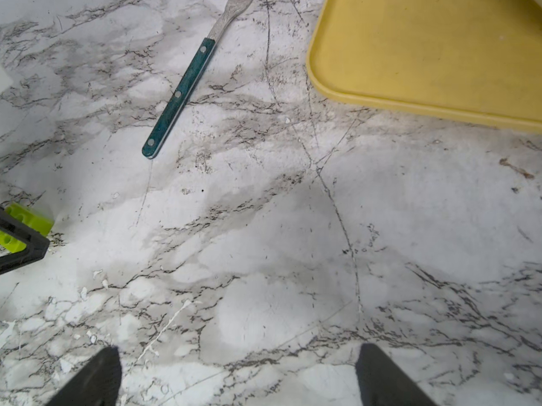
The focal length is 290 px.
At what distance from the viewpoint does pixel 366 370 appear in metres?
0.095

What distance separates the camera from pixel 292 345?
179 mm

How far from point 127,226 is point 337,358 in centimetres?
17.4

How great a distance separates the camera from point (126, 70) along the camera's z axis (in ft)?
0.897

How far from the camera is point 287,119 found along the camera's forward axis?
0.231 metres

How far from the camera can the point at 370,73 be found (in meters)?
0.229

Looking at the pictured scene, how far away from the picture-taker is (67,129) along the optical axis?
0.260 meters

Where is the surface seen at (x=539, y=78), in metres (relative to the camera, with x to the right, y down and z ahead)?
(0.173, -0.076, 0.212)

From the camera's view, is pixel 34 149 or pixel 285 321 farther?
pixel 34 149

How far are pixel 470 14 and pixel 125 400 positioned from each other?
355 mm

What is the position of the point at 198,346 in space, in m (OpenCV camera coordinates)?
(-0.049, 0.088, 0.185)

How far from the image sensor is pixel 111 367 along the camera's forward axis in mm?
85

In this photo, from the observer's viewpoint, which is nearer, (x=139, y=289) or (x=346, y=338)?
(x=346, y=338)

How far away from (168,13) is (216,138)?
159mm

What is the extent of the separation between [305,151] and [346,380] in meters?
0.141

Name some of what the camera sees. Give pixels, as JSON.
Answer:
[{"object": "lime brick", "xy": [37, 223]}]

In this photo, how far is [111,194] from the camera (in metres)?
0.230

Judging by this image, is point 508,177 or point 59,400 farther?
point 508,177
